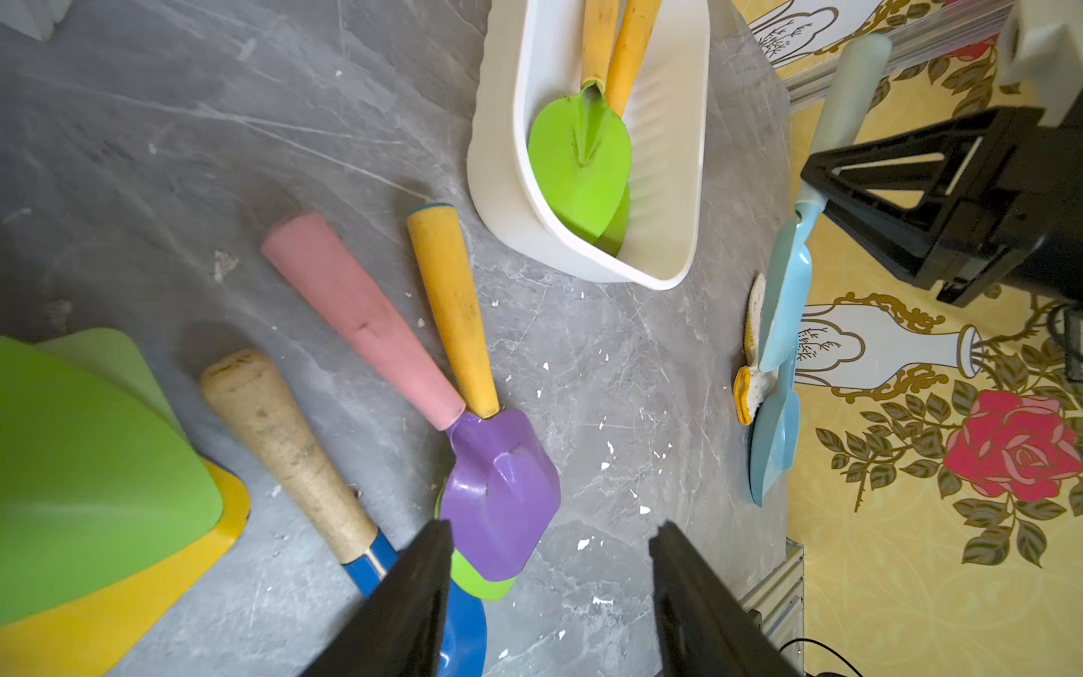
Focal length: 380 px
Along the image's horizontal, which way should someone push the purple shovel to move it toward the pink handle at (306, 250), left or right?
A. left
B. right
A.
Would moving the gripper leftward in the image take it from the pink handle at (306, 250) toward the purple shovel?
A. no
B. yes
A.
